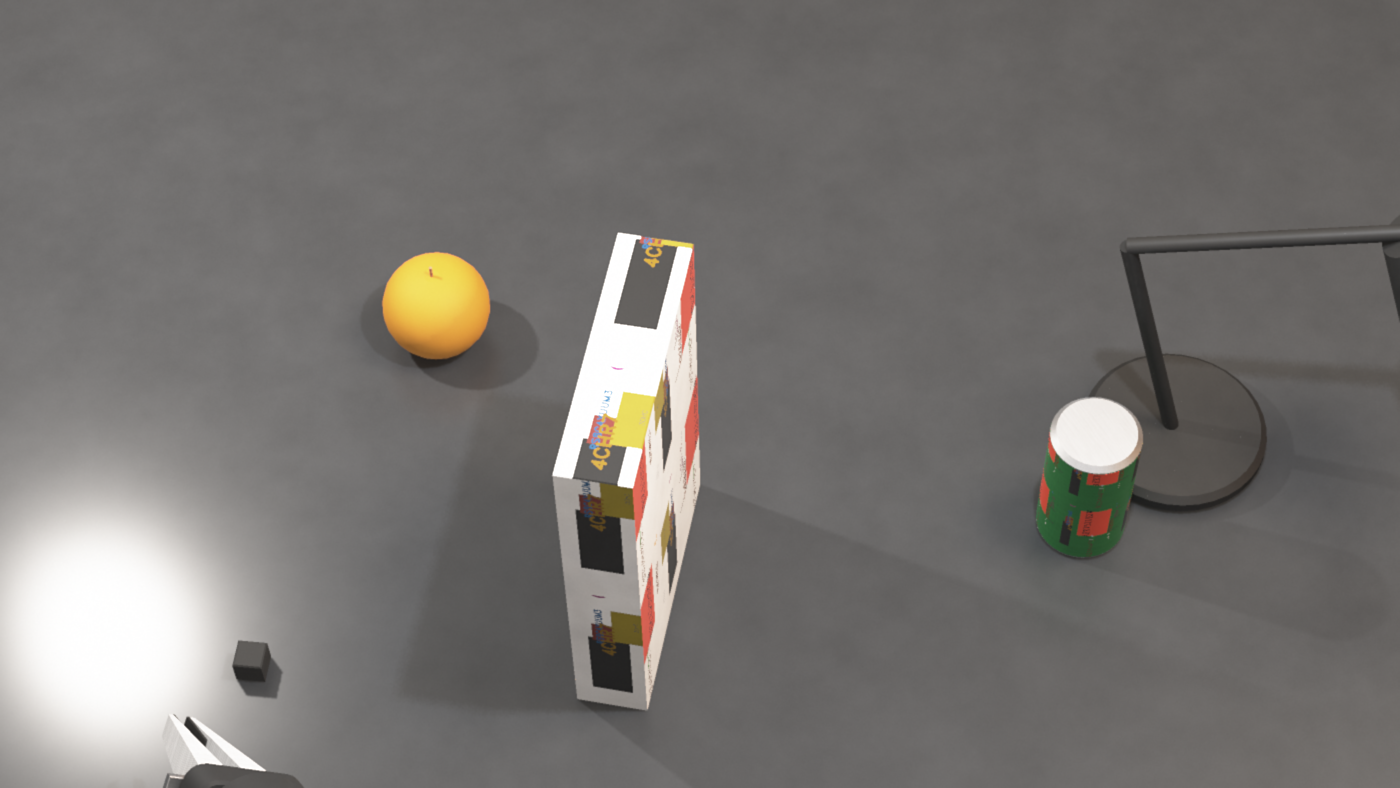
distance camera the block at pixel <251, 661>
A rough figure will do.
1.9 metres.
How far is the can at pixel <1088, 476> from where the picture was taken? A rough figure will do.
1.9 metres.
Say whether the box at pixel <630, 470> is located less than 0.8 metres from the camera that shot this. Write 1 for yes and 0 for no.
0
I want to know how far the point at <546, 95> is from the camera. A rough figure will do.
2.2 metres.
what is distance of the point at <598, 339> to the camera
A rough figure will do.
1.7 metres.
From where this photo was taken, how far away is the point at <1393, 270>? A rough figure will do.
1.8 metres.
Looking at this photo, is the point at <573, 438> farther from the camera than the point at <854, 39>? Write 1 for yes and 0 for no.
0
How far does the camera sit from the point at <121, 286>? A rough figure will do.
2.1 metres.
